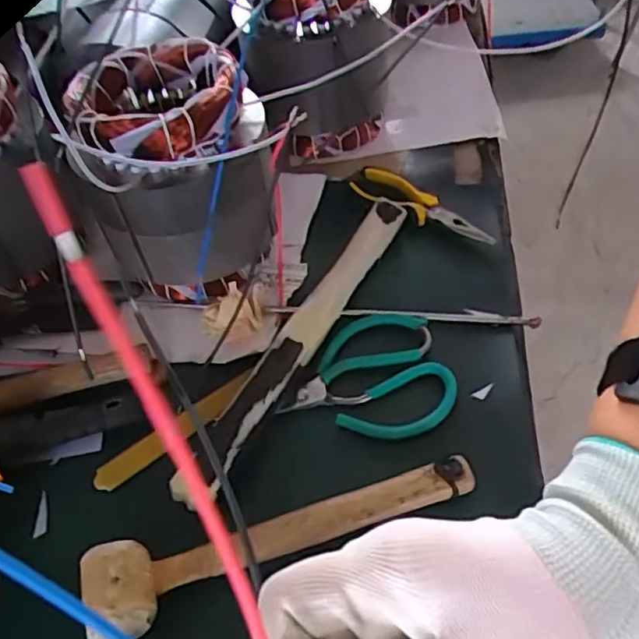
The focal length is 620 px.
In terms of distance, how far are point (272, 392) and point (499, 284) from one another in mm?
246

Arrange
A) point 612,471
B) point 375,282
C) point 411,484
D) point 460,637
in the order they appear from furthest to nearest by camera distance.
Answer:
point 375,282, point 411,484, point 612,471, point 460,637

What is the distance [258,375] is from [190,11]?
1.575 ft

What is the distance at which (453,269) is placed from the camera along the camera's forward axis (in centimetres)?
58.9

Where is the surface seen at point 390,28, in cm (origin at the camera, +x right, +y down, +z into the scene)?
(7.0, -28.6, 60.9)

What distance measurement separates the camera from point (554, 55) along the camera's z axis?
2.196 metres

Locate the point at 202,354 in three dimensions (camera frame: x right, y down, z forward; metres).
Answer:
(-0.098, 0.030, 0.517)

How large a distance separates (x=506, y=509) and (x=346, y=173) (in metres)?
0.400

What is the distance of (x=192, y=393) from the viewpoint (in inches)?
19.48

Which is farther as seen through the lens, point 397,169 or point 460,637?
point 397,169

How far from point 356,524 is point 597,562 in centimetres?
23.4

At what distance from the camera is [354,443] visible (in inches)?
18.40

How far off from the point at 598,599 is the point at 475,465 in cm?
25.6

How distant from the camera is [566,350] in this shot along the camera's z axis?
5.330 feet

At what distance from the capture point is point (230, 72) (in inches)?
18.37

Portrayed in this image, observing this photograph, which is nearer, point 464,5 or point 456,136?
point 456,136

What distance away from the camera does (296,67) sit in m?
0.641

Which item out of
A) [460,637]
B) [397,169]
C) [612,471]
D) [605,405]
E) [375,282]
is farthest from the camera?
[397,169]

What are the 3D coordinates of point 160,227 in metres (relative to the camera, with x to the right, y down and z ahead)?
(-0.123, -0.071, 0.478)

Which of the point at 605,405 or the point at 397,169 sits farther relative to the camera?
the point at 397,169

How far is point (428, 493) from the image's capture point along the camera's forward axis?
1.386ft

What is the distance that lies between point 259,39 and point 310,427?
0.380m

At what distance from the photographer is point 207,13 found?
28.22 inches
